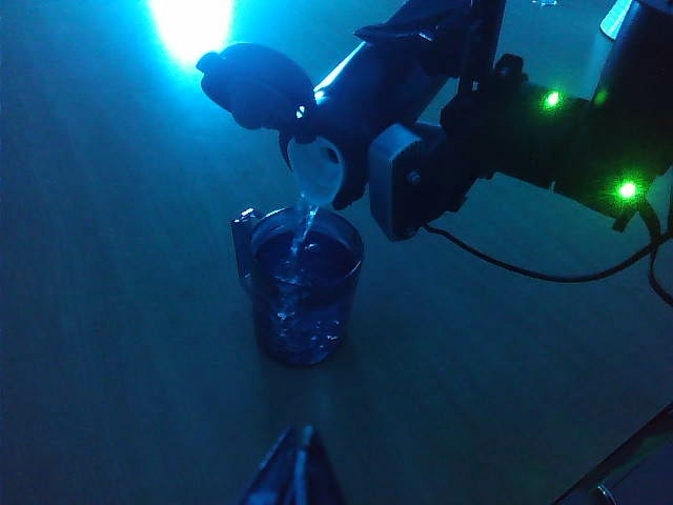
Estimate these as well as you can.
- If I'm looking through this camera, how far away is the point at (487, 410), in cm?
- Approx. 35.4 cm
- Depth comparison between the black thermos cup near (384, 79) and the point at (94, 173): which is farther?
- The point at (94, 173)
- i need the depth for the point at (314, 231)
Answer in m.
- Approx. 0.333 m
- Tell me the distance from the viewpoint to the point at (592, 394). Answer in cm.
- Approx. 37.5 cm
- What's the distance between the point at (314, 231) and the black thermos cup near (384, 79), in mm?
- Approx. 110 mm
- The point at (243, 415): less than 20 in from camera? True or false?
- True
